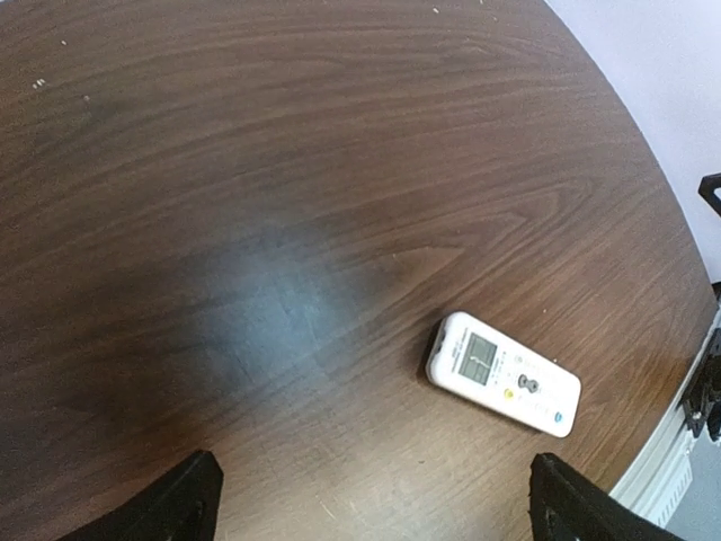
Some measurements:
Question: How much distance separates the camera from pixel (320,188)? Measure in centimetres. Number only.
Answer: 25.0

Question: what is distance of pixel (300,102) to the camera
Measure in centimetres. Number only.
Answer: 26.4

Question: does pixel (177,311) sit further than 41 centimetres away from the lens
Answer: no

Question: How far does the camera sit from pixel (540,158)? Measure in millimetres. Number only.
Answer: 343

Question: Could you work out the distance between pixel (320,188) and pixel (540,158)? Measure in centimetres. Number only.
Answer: 23.4

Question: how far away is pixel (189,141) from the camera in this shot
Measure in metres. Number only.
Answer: 0.227

